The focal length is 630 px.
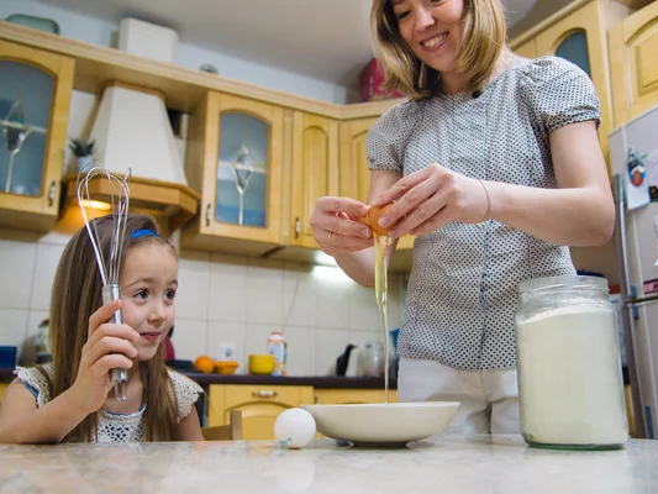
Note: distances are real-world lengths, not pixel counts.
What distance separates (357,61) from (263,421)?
2012mm

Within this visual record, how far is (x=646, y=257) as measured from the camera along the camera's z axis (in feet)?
6.61

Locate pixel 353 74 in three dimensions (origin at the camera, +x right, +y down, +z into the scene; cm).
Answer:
(14, -98, 356)

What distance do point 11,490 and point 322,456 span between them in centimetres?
26

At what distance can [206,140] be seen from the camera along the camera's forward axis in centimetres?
286

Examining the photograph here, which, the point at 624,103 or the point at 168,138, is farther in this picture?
the point at 168,138

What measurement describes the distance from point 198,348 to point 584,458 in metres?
2.50

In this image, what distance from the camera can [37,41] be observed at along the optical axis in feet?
8.52

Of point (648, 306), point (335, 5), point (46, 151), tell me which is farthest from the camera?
point (335, 5)

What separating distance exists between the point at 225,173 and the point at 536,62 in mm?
2092

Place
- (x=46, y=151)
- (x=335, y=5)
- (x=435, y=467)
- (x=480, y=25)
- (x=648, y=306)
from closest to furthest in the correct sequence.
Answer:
(x=435, y=467) < (x=480, y=25) < (x=648, y=306) < (x=46, y=151) < (x=335, y=5)

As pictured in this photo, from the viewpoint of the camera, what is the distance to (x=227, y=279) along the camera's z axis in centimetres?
300

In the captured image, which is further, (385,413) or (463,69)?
(463,69)

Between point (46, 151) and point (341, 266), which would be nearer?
point (341, 266)

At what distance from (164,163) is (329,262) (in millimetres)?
956

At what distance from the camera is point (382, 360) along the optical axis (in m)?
2.95

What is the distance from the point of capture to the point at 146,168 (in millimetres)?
2678

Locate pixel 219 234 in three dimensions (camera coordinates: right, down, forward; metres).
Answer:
(-0.48, -0.06, 2.74)

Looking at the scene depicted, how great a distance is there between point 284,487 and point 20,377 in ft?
2.52

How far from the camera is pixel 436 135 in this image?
1.03 metres

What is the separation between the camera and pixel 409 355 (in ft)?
3.09

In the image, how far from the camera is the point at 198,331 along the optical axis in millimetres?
2873

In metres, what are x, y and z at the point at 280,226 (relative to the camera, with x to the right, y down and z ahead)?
(-0.22, -0.09, 2.91)
